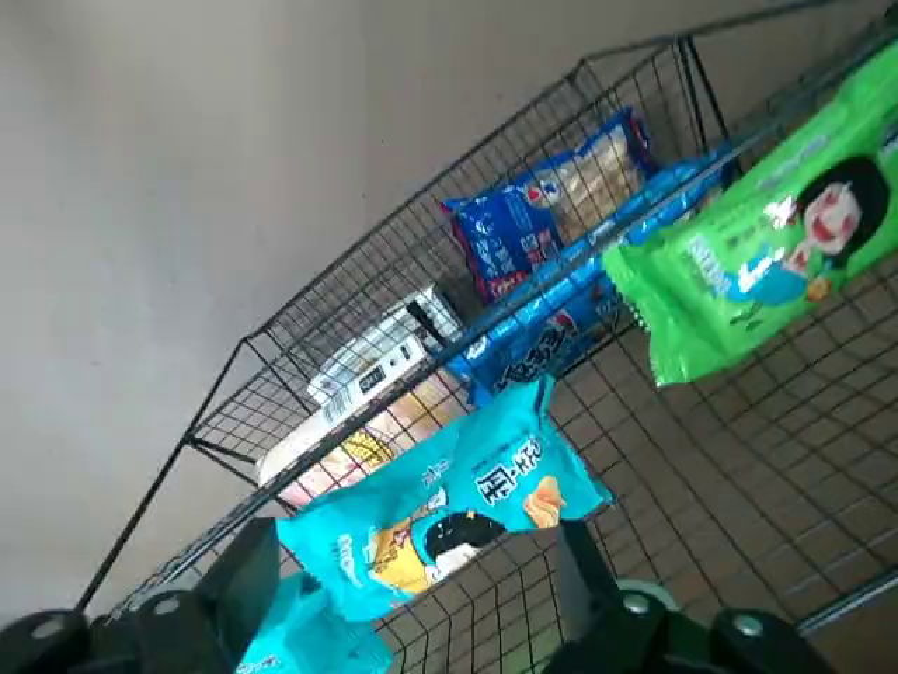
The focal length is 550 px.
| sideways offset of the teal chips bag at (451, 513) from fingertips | Right 0.9 centimeters |
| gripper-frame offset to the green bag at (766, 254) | Right 10.3 centimeters, up 7.9 centimeters, forward 1.5 centimeters |
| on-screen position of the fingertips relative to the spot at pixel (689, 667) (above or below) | Above |
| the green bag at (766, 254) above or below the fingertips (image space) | Above |
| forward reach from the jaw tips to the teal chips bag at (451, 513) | 2.2 centimeters |
